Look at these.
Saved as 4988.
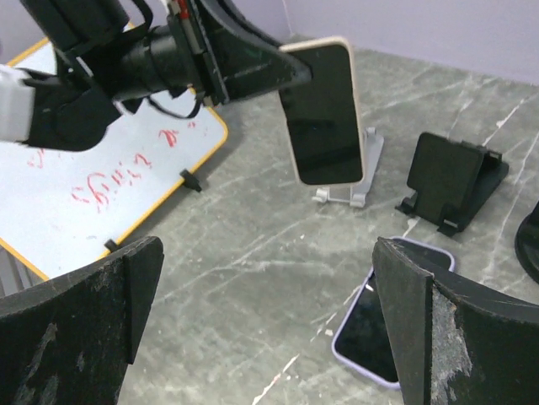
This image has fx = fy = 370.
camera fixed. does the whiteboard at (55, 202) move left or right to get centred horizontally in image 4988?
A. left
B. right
B
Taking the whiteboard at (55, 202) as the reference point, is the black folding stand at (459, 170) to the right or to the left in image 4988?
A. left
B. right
B
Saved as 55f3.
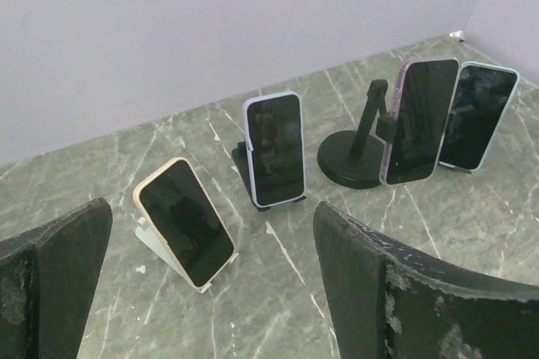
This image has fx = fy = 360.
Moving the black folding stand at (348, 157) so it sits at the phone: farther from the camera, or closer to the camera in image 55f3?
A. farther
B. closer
B
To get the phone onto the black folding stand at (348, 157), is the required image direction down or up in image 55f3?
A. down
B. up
A
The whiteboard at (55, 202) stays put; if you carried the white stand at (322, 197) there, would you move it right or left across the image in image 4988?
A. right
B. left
B
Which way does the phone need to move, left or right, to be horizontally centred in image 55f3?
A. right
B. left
B
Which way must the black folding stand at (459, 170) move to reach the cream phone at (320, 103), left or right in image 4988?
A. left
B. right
A
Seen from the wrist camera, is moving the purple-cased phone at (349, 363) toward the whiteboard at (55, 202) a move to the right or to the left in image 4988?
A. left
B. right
A
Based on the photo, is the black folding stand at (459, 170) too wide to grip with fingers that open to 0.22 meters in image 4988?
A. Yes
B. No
B
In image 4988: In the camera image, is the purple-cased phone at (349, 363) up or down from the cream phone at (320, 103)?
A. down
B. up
A
